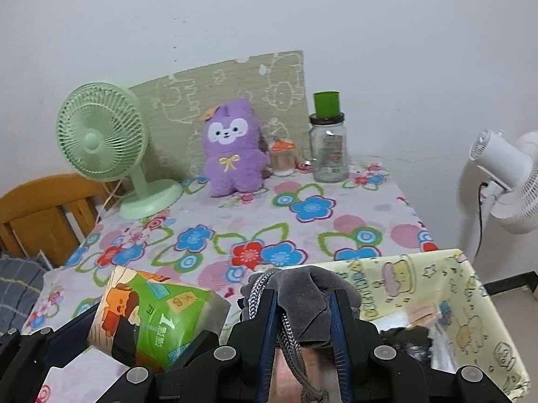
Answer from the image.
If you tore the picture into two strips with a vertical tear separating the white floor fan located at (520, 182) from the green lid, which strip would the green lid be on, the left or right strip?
Left.

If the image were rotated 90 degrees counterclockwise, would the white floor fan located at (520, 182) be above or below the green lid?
Above.

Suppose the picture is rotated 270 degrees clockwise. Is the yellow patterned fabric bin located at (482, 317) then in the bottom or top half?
Top.

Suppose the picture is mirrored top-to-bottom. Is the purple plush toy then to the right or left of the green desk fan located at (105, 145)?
Right.

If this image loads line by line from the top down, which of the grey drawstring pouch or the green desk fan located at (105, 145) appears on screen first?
The green desk fan.

